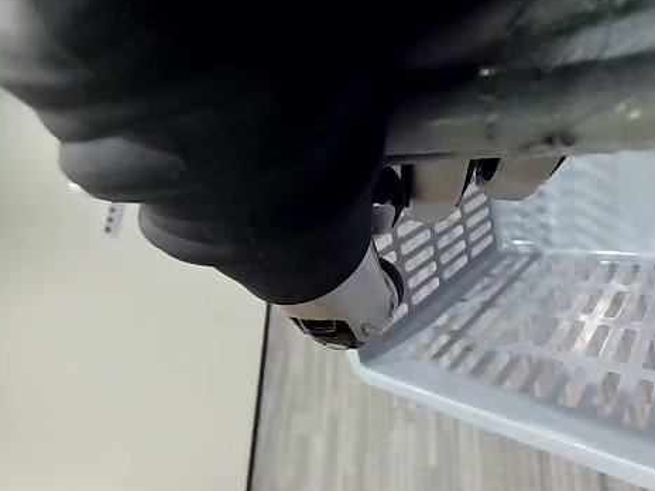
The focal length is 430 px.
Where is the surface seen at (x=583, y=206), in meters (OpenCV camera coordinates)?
(0.182, -0.028, 0.291)

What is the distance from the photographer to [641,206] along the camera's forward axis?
26.8 cm

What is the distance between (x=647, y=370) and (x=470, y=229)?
0.462 ft

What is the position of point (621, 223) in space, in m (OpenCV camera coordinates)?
(0.202, -0.015, 0.279)

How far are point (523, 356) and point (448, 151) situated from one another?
0.807 feet

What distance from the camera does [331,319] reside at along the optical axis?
105 millimetres

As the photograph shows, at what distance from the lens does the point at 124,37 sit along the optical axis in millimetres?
44

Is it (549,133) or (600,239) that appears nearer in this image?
(549,133)

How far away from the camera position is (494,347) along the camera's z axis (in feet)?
0.93

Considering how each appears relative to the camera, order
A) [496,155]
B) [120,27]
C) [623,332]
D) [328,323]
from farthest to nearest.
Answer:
[623,332] > [328,323] > [496,155] > [120,27]

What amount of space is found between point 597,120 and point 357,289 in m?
0.06

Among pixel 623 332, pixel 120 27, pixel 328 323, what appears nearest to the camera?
pixel 120 27

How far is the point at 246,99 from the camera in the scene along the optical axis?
1.94 inches

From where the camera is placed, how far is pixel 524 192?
4.22 inches

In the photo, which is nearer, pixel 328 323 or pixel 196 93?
pixel 196 93

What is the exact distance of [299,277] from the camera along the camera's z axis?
8.1 cm

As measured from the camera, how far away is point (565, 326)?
0.27 meters

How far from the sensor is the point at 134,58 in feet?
0.15

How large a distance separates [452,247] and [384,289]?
0.21 meters

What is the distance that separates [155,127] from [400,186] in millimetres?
62

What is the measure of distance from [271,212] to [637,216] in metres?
0.30

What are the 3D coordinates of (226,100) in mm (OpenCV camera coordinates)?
(-11, -16, 49)

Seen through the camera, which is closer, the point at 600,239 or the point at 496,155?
the point at 496,155
